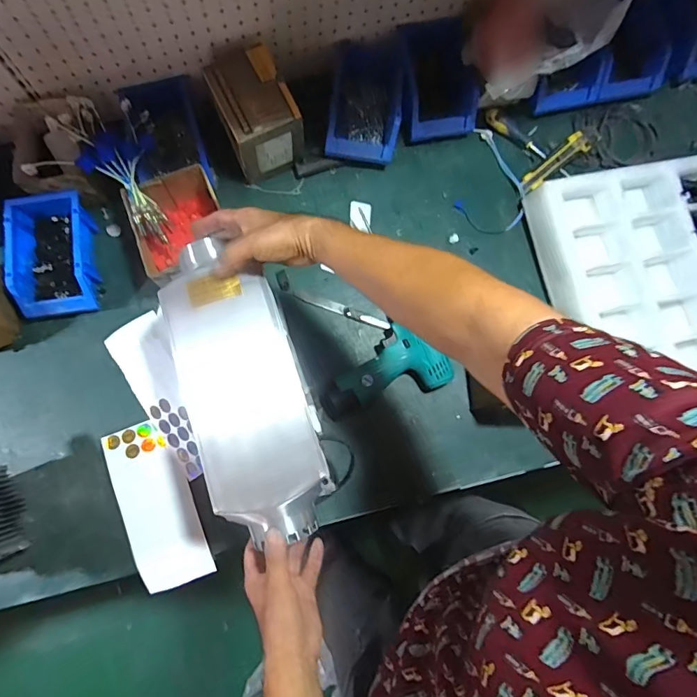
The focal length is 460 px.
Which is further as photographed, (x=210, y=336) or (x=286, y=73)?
(x=286, y=73)

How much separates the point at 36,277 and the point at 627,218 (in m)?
0.953

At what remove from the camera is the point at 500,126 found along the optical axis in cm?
83.0

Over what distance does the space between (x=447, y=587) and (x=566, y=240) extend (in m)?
0.551

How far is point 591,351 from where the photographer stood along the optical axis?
296mm

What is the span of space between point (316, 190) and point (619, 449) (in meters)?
0.675

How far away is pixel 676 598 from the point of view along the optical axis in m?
0.208

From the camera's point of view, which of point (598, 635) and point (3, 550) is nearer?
point (598, 635)

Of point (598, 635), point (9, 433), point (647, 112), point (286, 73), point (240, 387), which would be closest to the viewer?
point (598, 635)

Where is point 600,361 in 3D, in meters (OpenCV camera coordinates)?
(0.146, 0.007, 0.284)

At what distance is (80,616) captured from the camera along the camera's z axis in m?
1.280

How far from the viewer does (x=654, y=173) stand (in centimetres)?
78.7

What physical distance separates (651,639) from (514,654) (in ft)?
0.223

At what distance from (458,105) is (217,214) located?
0.507 metres

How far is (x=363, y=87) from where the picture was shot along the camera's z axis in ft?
2.683

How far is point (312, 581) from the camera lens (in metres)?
0.579

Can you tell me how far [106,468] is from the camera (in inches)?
27.12

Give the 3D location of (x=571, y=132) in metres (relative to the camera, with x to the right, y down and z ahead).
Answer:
(0.399, -0.395, 0.853)

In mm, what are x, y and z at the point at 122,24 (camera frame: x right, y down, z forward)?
(-326, -467, 610)

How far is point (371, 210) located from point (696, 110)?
0.632 meters

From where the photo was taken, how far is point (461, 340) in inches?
15.23

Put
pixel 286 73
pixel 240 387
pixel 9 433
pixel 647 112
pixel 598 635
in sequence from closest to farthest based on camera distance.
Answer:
1. pixel 598 635
2. pixel 240 387
3. pixel 9 433
4. pixel 286 73
5. pixel 647 112

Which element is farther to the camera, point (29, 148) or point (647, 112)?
point (647, 112)
